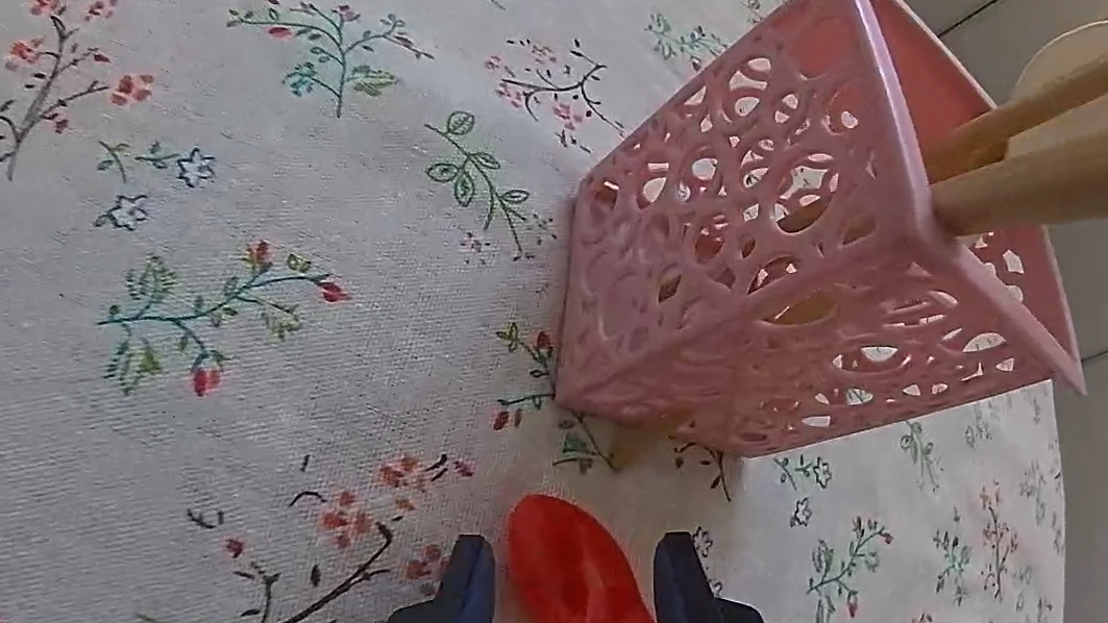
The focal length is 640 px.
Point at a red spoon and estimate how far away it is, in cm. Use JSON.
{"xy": [573, 575], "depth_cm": 13.8}
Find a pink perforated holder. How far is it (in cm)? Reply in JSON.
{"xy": [770, 289], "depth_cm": 9.8}
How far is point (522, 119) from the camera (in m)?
0.175
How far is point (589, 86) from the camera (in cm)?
20.0
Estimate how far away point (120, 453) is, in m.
0.100
